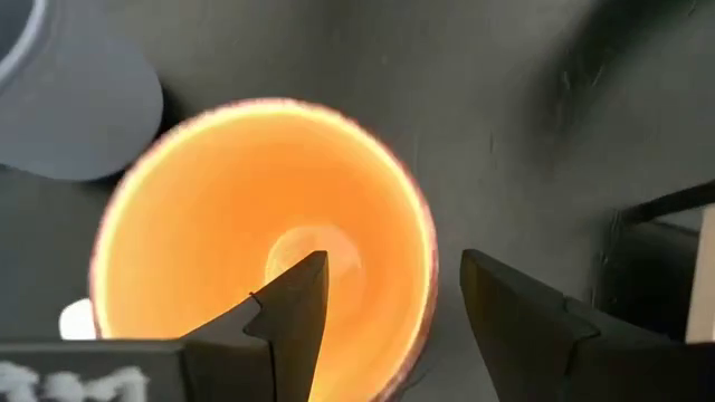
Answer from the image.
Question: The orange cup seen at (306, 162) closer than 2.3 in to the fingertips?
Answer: Yes.

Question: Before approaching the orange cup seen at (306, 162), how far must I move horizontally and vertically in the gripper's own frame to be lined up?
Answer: Left by 1.1 in and up by 1.0 in.

